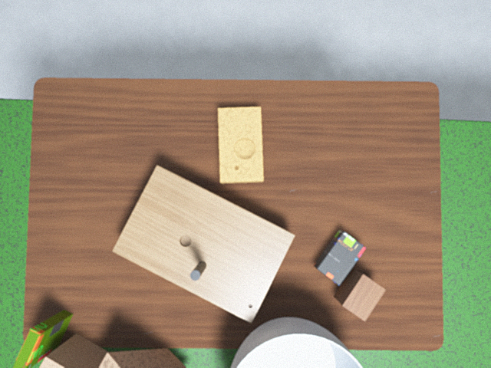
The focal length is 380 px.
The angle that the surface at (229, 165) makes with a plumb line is 90°.
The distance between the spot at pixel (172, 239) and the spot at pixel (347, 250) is 198 millimeters.
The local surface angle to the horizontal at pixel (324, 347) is 1°.
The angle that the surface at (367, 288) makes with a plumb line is 90°.
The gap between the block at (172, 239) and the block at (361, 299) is 81 millimeters.
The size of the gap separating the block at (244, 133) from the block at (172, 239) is 15 millimeters.
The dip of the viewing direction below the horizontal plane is 87°.
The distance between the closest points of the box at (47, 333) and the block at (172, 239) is 101 millimeters.
